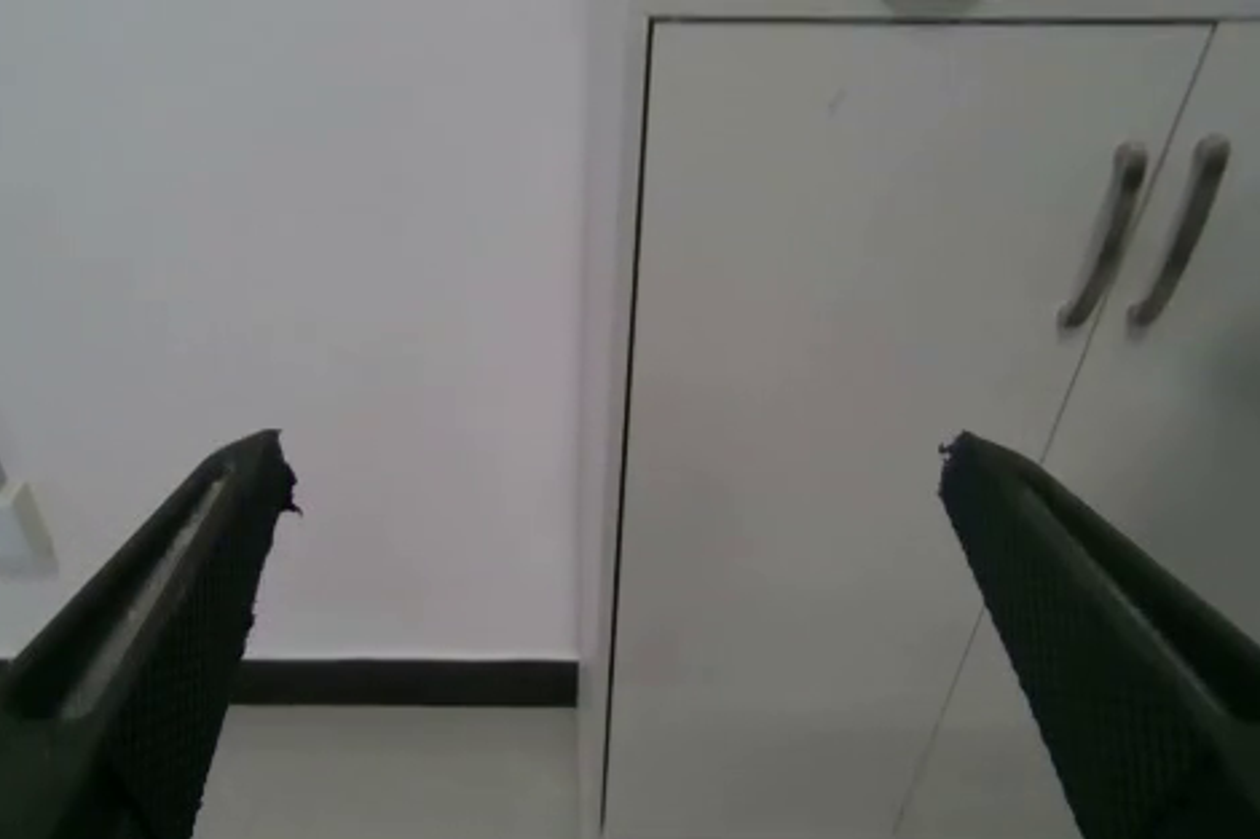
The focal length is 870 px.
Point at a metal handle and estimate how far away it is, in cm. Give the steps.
Pixel: (1132, 156)
Edge pixels: (1075, 326), (1138, 146)
Size in the image = √((1138 − 1075)² + (326 − 146)²) = 191 px
True size ≈ 6.9 cm
Distance = focal length × true size ÷ size in the image = 870 × 6.9 ÷ 191 = 31.4 cm
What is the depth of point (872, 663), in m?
0.48
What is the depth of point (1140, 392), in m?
0.38
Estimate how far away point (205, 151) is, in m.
0.52
